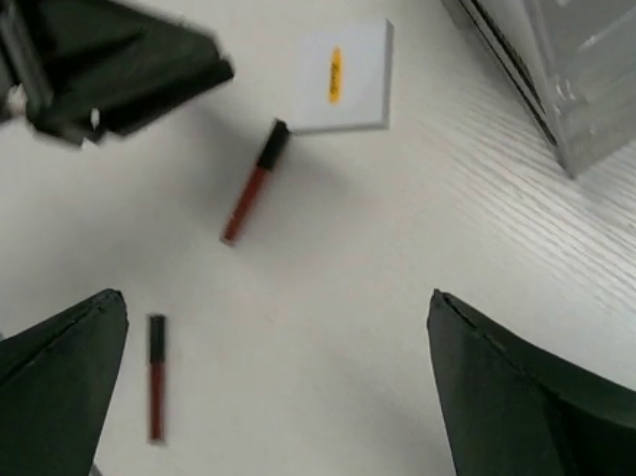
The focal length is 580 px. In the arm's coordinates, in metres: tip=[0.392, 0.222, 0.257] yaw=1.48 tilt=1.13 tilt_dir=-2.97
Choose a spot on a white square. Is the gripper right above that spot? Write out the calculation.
White square: at (345, 73)
Spot straight below the gripper: (476, 328)
Gap right in the image ≈ -0.080 m
Gap up in the image ≈ 0.181 m
Image right, in the arm's axes = (cos(yaw), sin(yaw)) = (cos(1.48), sin(1.48)) = (0.091, 0.996)
Image up, in the arm's axes = (-sin(yaw), cos(yaw)) = (-0.996, 0.091)
Move = gap right × image right + gap up × image up = -0.080 × (0.091, 0.996) + 0.181 × (-0.996, 0.091) = (-0.188, -0.063) m
New position = tip + move = (0.392, 0.222) + (-0.188, -0.063) = (0.204, 0.159) m
Distance to move = √((-0.188)² + (-0.063)²) = 0.198 m
Lined up (within 0.02 m)? 0.198 ≥ 0.02, so no
